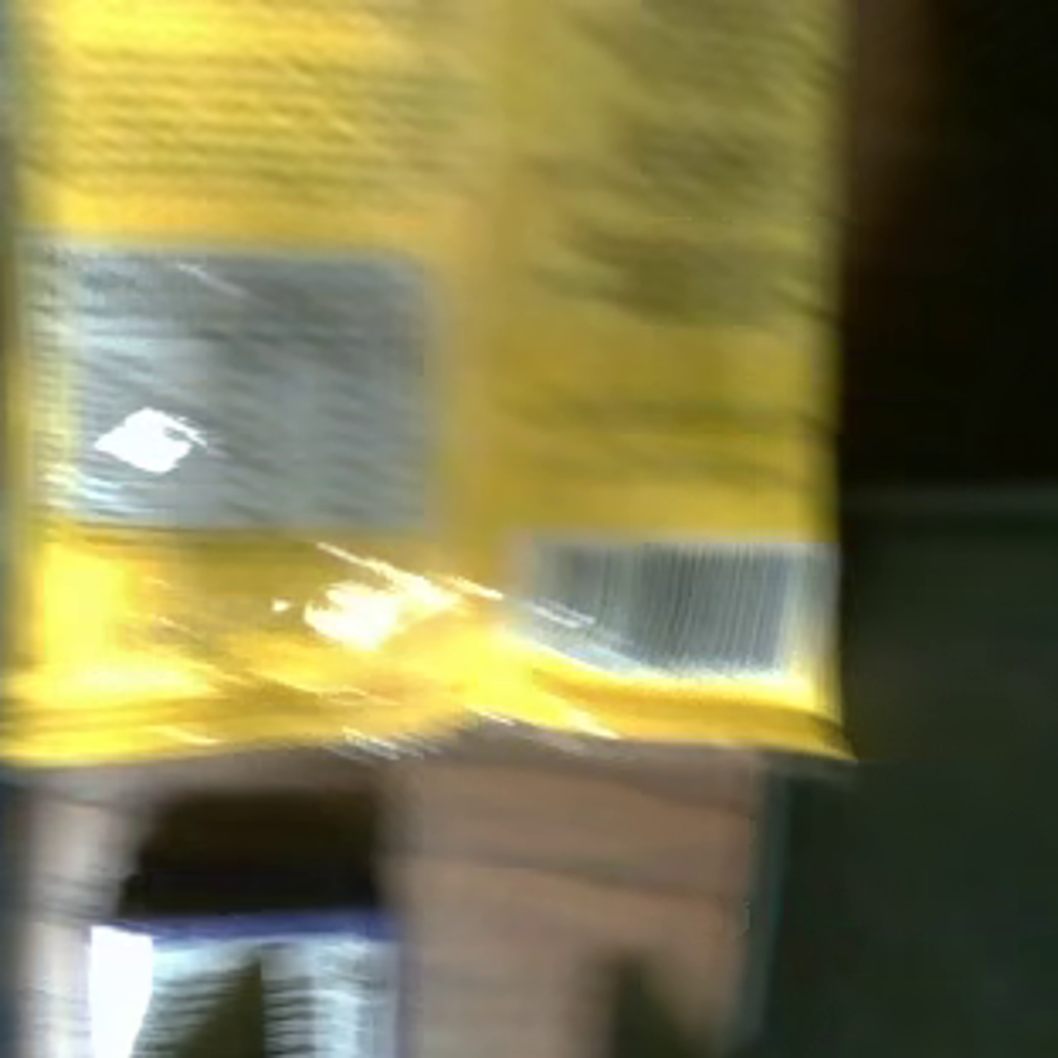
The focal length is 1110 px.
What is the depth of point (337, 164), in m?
0.121
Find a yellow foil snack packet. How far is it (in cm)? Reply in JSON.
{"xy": [418, 361], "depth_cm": 12.7}
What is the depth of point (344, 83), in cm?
12.0
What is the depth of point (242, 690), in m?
0.136
